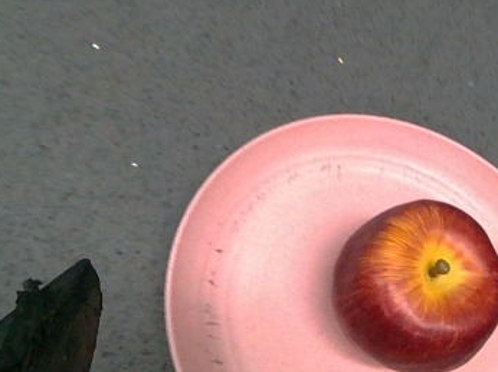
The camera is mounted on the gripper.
### To get the apple near (420,283) centred in the shot as soon as possible, should the camera turn right or left?
right

### Which thirds line would the apple near (420,283) have to cross the centre of the frame to reach: right or left?
left

